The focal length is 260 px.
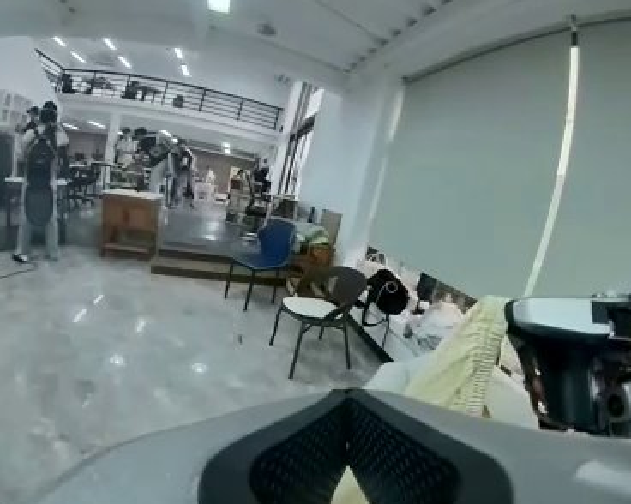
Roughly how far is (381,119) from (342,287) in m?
1.810

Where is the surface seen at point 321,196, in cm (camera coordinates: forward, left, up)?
(362.6, -7.6, 78.7)

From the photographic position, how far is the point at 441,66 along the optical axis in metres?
1.875

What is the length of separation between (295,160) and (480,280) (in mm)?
4050

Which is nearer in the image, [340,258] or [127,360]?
[127,360]

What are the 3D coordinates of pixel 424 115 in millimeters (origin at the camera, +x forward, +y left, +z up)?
(2075, -954, 1253)

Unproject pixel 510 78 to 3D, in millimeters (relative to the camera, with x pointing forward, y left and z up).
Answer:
(1260, -1250, 1193)

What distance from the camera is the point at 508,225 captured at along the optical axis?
1.251 metres

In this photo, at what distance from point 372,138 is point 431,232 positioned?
1.240 meters

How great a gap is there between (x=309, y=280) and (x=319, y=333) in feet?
1.690

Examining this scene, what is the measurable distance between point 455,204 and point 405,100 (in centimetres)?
142.5

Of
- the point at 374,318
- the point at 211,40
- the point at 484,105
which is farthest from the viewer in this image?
the point at 211,40

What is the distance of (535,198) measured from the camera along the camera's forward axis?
43.34 inches

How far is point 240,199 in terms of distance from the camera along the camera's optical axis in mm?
4232

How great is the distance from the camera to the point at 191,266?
278.1 cm

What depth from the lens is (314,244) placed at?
2.627 meters

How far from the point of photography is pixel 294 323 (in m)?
2.263

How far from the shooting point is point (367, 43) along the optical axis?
237.4 cm

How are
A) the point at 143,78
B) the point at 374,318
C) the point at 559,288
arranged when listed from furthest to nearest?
the point at 143,78 → the point at 374,318 → the point at 559,288

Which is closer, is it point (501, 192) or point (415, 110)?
point (501, 192)

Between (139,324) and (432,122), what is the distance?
2801mm

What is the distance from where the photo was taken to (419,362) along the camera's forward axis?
1187 mm
